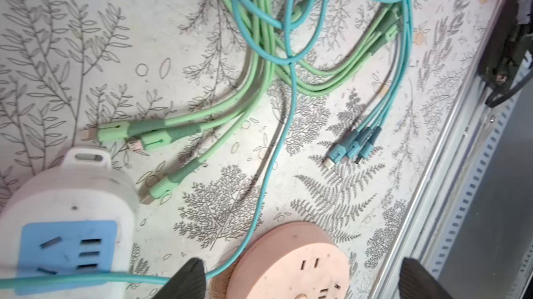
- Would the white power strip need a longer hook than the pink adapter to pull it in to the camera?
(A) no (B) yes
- A
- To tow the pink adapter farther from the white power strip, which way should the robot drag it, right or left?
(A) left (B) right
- B
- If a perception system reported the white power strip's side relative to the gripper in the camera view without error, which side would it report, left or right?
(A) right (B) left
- B
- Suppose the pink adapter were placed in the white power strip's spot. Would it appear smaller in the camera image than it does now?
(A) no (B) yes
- A
